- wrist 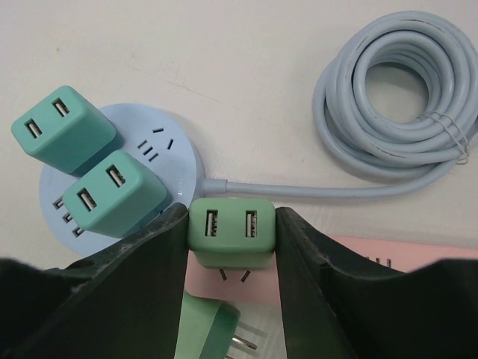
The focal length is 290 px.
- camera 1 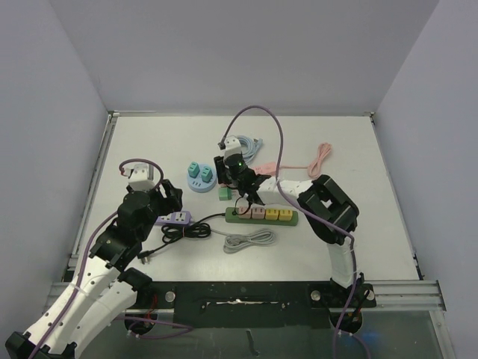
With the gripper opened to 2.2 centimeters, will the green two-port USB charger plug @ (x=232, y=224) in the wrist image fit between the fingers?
no
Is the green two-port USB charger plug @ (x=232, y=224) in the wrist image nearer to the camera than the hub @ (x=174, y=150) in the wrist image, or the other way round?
the green two-port USB charger plug
